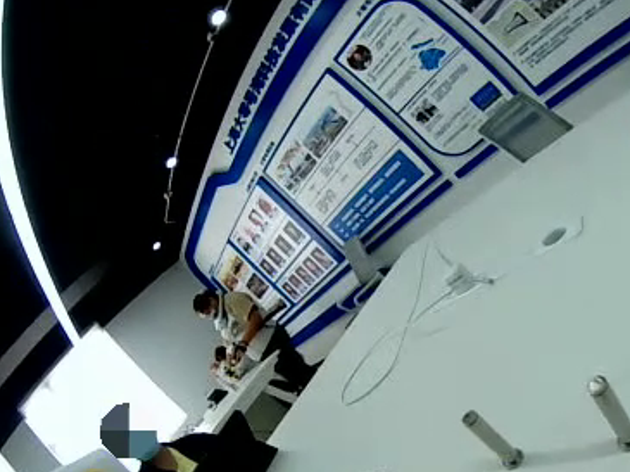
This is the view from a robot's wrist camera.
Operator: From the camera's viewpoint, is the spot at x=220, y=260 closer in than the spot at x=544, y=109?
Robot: no
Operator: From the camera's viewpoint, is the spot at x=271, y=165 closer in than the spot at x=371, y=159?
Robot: no
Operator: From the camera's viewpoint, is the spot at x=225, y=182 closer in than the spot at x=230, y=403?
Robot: no
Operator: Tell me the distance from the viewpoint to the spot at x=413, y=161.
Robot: 2.39 m
